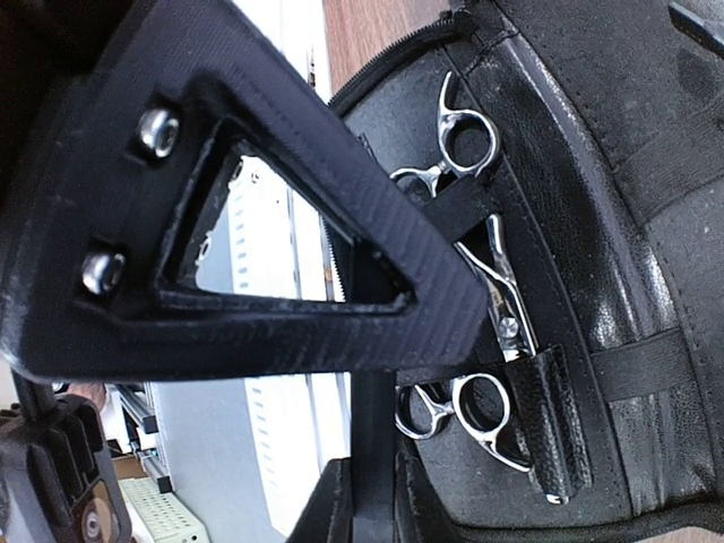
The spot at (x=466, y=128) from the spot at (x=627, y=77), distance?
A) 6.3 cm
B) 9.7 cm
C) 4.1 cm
A
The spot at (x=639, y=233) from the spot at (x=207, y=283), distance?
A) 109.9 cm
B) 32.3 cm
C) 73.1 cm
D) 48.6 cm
B
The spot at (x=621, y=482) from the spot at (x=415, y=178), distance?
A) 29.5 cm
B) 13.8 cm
B
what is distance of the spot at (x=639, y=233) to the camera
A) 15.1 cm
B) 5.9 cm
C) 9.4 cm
C
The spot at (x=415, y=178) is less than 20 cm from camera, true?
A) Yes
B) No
A
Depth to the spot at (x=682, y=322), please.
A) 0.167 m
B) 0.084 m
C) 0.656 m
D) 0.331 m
B
